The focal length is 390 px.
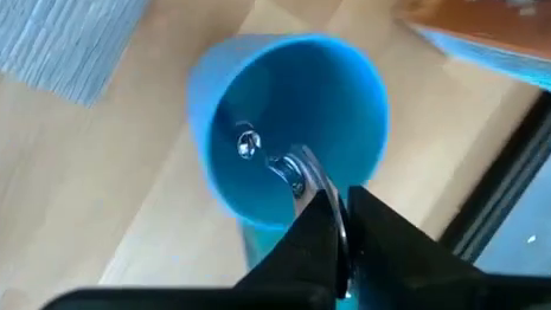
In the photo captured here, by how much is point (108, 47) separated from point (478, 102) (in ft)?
0.857

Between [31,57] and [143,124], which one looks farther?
[143,124]

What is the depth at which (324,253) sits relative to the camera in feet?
0.224

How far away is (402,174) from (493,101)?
0.094 m

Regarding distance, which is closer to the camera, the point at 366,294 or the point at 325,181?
the point at 366,294

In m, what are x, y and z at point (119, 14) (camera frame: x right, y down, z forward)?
(-0.082, -0.074, 0.203)

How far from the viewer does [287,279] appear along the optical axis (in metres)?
0.060

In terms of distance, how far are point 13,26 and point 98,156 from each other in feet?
0.257

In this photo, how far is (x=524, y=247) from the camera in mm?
1719

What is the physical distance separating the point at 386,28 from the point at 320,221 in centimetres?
20.3

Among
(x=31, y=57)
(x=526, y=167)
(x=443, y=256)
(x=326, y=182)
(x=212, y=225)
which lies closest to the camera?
(x=443, y=256)

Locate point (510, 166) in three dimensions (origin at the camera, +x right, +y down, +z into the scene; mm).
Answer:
(194, 9, 309)

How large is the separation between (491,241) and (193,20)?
304 millimetres

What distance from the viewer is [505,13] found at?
0.179 m

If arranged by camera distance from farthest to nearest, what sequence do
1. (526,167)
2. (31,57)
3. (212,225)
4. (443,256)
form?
(526,167), (212,225), (31,57), (443,256)

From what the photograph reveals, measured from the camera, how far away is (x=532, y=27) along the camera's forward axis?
0.165m

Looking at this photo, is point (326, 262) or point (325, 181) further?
point (325, 181)

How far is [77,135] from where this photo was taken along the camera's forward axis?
0.220 meters

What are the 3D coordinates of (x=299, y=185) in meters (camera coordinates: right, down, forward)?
(0.007, 0.009, 0.119)

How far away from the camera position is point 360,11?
0.783 ft

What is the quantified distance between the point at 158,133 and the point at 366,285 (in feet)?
0.609

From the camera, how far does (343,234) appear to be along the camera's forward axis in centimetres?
8.6

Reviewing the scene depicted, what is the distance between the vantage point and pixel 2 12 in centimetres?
19.0
